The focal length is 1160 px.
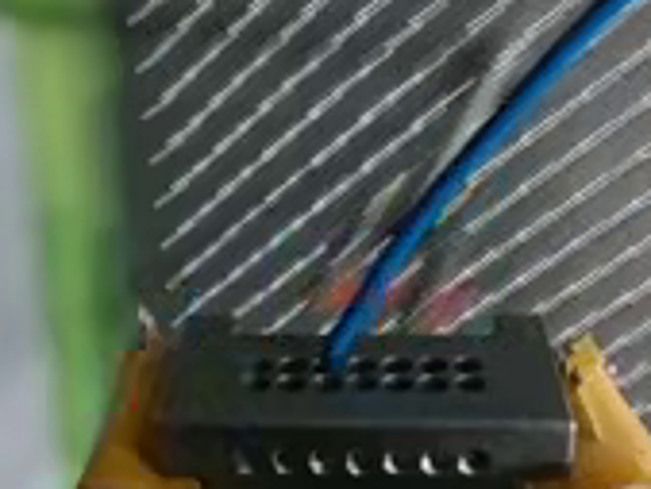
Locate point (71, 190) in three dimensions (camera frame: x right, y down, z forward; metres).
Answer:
(-0.107, -0.023, 0.488)

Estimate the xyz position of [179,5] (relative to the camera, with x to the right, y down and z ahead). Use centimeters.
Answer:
(-5.4, -8.8, 42.8)

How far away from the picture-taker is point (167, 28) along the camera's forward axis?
435 mm

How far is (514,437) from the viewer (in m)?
0.113

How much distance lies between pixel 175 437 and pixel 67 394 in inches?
17.81

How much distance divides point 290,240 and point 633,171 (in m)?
0.138

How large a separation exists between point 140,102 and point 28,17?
0.176 ft

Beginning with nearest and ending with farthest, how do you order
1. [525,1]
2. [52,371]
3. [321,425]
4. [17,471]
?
1. [321,425]
2. [525,1]
3. [52,371]
4. [17,471]

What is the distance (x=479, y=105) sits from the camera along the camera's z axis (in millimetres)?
407

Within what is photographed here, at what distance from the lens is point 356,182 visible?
1.448 ft

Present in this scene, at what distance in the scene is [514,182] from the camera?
16.53 inches

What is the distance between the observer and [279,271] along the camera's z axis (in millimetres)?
474

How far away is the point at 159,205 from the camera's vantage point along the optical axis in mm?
477

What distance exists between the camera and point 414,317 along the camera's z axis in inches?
18.18

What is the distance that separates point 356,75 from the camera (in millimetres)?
419

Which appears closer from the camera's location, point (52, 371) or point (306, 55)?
point (306, 55)

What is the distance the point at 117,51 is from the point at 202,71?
0.116ft

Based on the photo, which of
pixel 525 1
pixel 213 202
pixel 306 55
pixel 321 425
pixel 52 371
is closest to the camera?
pixel 321 425

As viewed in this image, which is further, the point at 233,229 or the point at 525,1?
the point at 233,229

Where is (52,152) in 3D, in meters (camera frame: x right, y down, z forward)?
(-0.113, -0.038, 0.481)

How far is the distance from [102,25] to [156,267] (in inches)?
4.23

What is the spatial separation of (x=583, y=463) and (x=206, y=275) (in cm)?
37.9

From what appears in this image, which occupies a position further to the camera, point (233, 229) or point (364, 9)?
point (233, 229)
